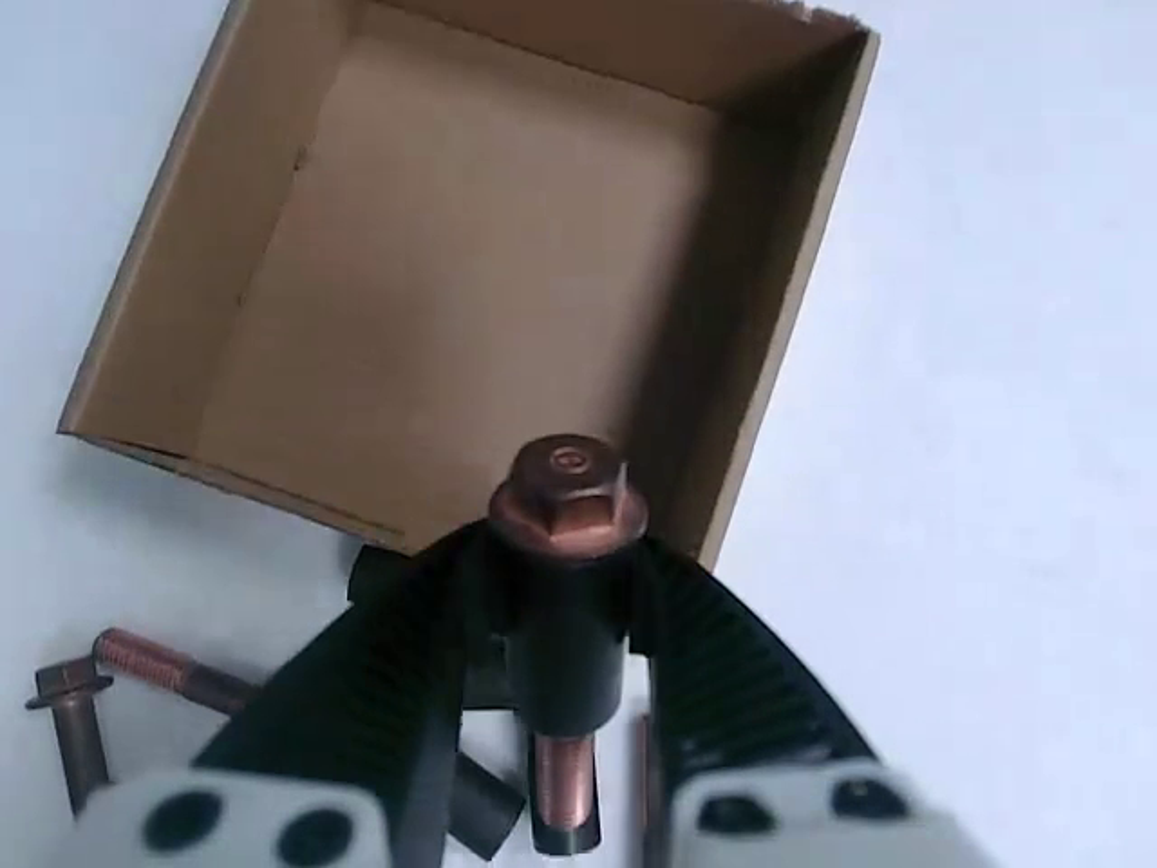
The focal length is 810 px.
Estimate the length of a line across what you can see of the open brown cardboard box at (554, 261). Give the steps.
True span ≈ 15.1 cm
Endpoints: (172, 139), (788, 337)
Apparent span = √((788 - 172)² + (337 - 139)²) = 647 px
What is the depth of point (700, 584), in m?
0.119
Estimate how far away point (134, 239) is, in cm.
19.0
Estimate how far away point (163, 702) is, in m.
0.225
